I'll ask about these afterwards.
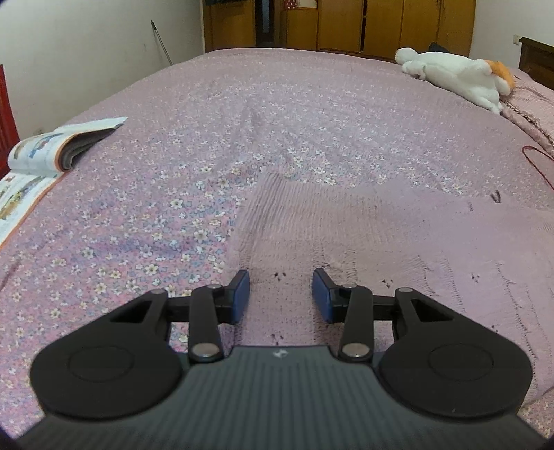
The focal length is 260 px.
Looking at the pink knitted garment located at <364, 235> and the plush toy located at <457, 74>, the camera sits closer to the pink knitted garment.
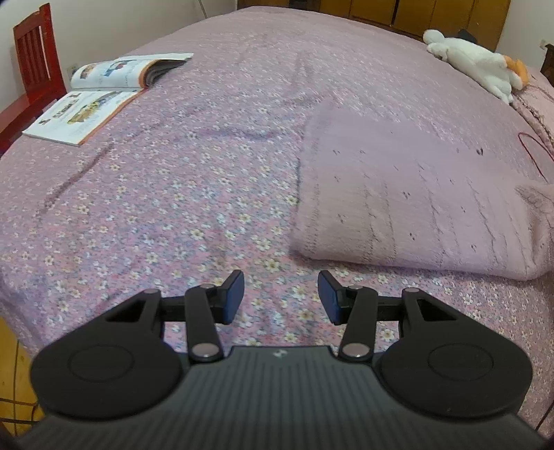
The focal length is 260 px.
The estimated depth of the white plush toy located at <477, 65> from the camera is 70 centimeters.
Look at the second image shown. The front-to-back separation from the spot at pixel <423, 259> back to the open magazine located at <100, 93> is 18 centimeters.
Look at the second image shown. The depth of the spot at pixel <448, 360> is 5 centimeters.
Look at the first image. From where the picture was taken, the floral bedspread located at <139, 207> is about 23 centimeters away.
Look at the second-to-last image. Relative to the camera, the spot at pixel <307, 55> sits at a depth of 100 centimeters.
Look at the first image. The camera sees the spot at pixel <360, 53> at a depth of 215 centimeters.
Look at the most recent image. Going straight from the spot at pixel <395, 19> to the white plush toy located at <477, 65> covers 181 centimeters.
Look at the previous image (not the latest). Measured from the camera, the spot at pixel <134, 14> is 145 centimeters away.
